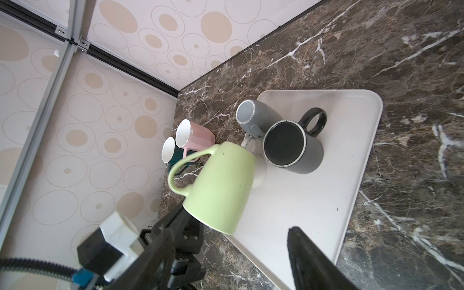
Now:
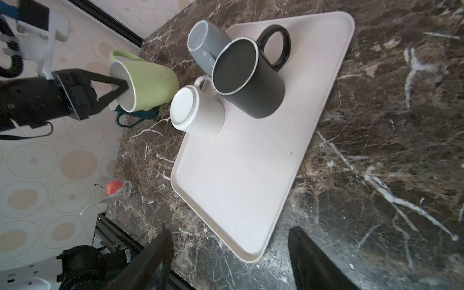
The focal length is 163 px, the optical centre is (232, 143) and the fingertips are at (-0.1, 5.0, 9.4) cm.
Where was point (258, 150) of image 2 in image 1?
[305, 204]
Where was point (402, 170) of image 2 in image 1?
[449, 235]
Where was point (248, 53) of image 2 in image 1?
[295, 134]
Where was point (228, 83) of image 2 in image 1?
[279, 157]
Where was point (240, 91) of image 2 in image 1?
[292, 165]
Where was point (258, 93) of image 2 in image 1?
[305, 162]
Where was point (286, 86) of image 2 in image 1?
[324, 148]
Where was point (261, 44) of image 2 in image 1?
[304, 124]
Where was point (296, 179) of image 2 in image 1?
[346, 234]
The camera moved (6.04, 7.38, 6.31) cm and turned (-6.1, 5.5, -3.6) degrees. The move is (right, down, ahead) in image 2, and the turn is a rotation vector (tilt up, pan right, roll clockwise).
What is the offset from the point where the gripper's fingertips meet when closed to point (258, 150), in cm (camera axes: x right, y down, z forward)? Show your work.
Match in image 1: (305, 204)
Lens distortion: small, but non-square pixels can throw off triangulation
Estimated depth ≈ 28.4 cm
Right of the camera ≈ 4.7 cm
Down from the camera ≈ 1.2 cm
From the fingertips = (right, down, depth) - fingertips = (4.7, 1.2, 28.4) - (-0.1, 5.0, 9.4) = (4.8, -3.8, 19.0) cm
Would closing now pinch that exact spot? no
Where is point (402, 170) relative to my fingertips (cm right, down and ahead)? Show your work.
Match in image 1: (449, 235)
Lens distortion: small, but non-square pixels can throw off triangulation
Estimated depth ≈ 17.9 cm
Right of the camera ≈ 18.8 cm
Down from the camera ≈ 2.8 cm
From the fingertips = (right, down, depth) - fingertips = (18.8, 2.8, 17.9) - (-0.1, 5.0, 9.4) = (18.9, -2.2, 8.5) cm
Would closing now pinch that exact spot? no
